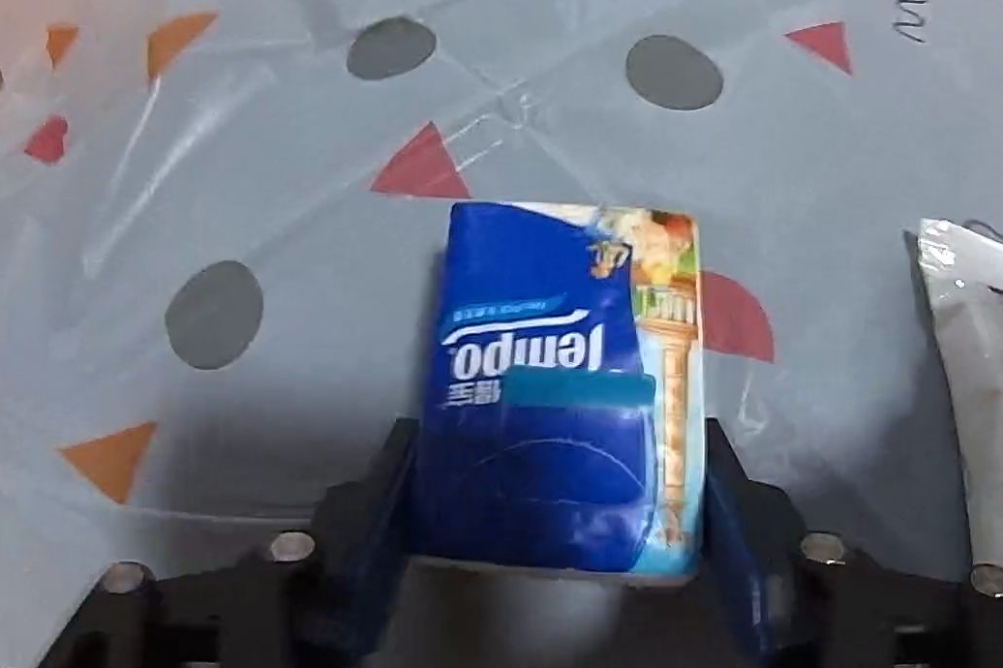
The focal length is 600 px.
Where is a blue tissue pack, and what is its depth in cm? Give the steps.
Location: (561, 430)
Edges: (428, 377), (702, 400)
Size in pixels = sqrt((702 - 428)^2 + (400 - 377)^2) = 275 px
True size ≈ 5.1 cm
Depth = focal length * true size / size in pixels = 600 * 5.1 / 275 = 11.1 cm
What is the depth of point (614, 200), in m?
0.157
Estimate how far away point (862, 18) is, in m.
0.196
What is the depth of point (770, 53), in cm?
18.5
